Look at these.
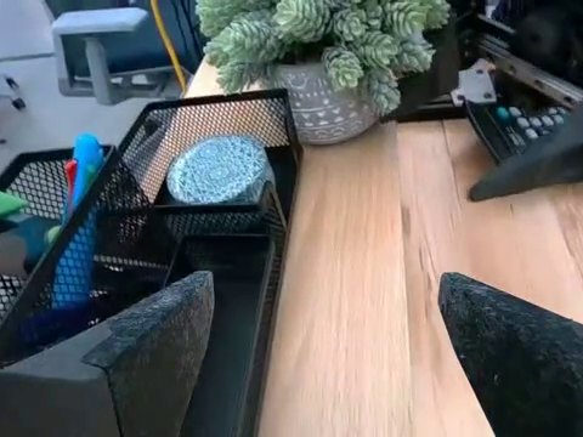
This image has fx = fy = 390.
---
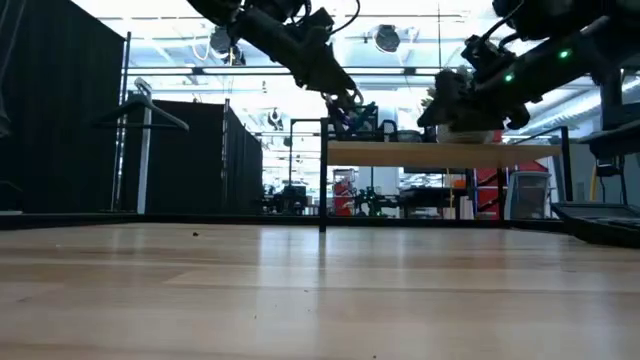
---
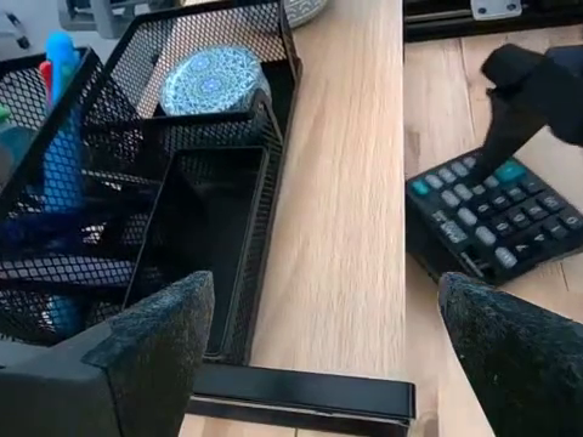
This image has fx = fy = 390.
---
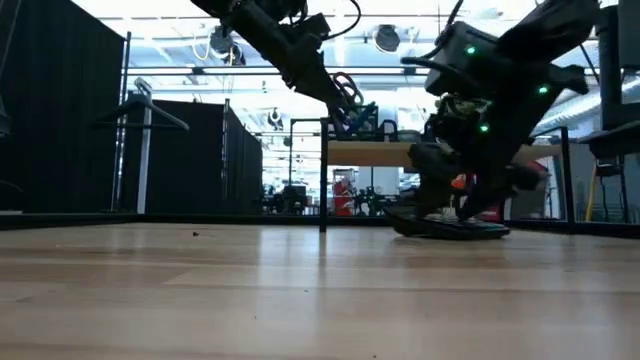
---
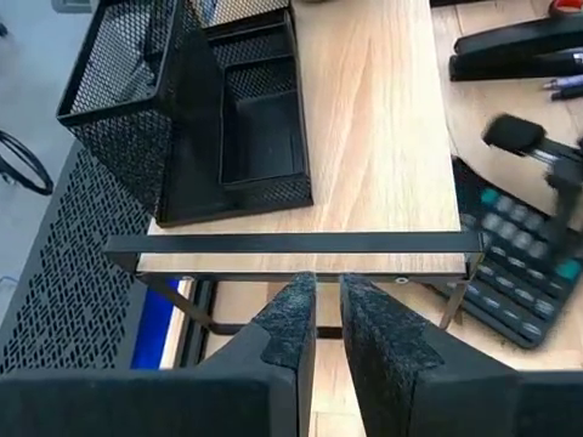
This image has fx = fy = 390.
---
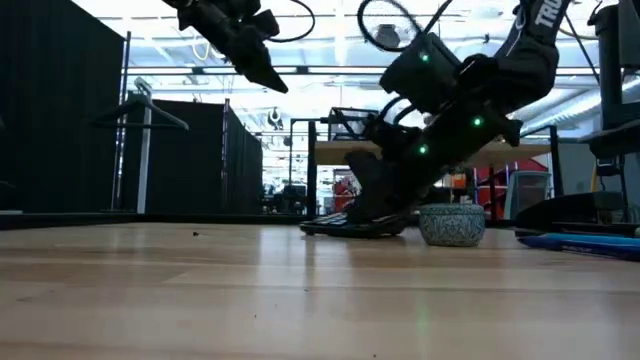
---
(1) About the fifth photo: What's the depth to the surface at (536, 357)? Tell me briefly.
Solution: Depth: 30.7 centimetres.
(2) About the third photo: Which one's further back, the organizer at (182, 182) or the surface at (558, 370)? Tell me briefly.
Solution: The organizer at (182, 182).
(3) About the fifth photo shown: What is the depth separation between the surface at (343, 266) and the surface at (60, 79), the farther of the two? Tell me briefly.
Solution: 173.8 centimetres behind.
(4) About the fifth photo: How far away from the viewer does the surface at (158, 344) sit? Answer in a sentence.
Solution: I'd estimate 53.4 centimetres.
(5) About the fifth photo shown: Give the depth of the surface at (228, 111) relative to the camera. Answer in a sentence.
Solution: It's roughly 29.4 centimetres from the lens.
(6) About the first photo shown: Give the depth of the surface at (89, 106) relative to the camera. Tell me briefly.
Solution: 225.8 centimetres, roughly.
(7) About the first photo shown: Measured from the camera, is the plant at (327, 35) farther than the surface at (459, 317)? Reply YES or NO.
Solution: YES.
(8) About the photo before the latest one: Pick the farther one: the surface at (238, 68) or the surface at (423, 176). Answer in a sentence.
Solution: It's the surface at (238, 68).
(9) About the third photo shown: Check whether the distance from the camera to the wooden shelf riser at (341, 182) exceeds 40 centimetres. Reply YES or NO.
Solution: NO.
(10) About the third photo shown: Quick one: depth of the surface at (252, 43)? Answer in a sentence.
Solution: It's 25.8 centimetres away.
